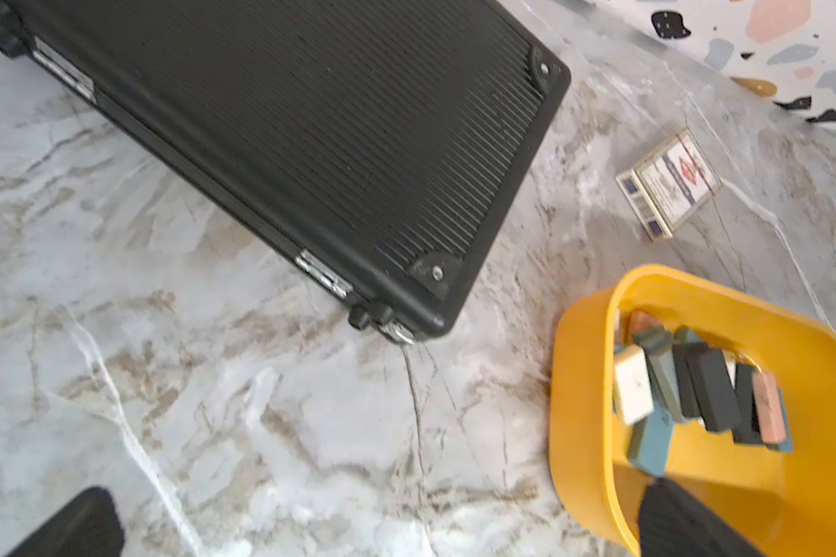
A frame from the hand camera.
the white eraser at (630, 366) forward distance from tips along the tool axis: 7.8 inches
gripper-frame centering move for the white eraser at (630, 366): right by 6.4 inches, down by 5.9 inches
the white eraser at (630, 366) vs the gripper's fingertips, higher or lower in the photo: higher
